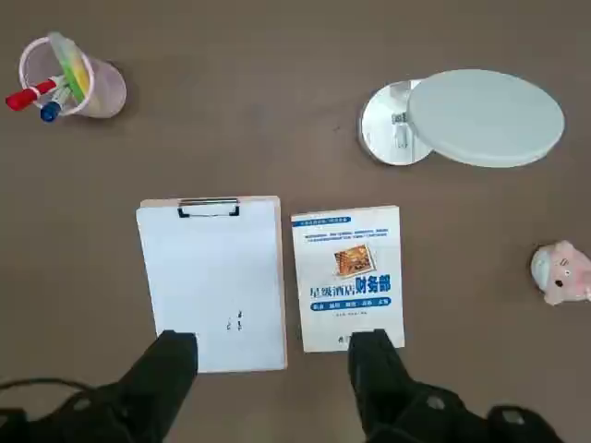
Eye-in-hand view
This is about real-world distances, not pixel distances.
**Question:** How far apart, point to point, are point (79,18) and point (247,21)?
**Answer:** Approximately 0.241 m

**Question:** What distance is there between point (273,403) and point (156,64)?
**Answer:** Approximately 0.600 m

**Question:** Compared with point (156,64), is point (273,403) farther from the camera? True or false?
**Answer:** True

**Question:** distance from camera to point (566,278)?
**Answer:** Approximately 0.523 m

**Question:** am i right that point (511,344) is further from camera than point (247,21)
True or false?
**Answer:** True

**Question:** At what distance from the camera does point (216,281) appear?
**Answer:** Approximately 0.589 m

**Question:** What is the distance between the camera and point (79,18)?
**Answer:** Approximately 0.510 m

